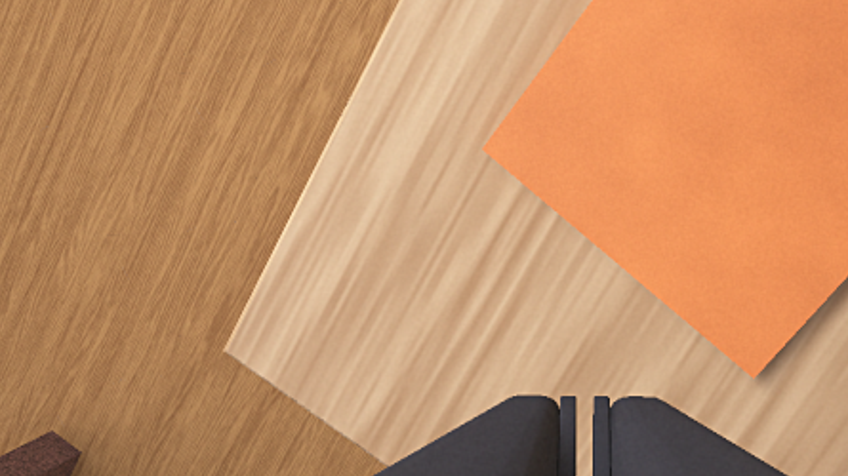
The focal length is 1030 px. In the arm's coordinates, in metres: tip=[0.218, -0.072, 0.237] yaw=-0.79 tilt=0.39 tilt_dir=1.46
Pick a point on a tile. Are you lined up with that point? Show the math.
Tile: pixel (740, 117)
Going straight down, the gripper lands at: (757, 174)
Offset right in the picture ≈ -0.006 m
Offset up in the picture ≈ 0.016 m
Picture right, in the arm's axes = (cos(yaw), sin(yaw)) = (cos(-0.79), sin(-0.79)) = (0.704, -0.710)
Picture up, in the arm's axes = (-sin(yaw), cos(yaw)) = (0.710, 0.704)
Move = offset right × picture right + offset up × picture up = -0.006 × (0.704, -0.710) + 0.016 × (0.710, 0.704) = (0.007, 0.016) m
Goal = tip + move = (0.218, -0.072) + (0.007, 0.016) = (0.225, -0.056) m
Length of the move = √(0.007² + 0.016²) = 0.017 m
Lined up (within 0.02 m)? 0.017 < 0.02, so yes
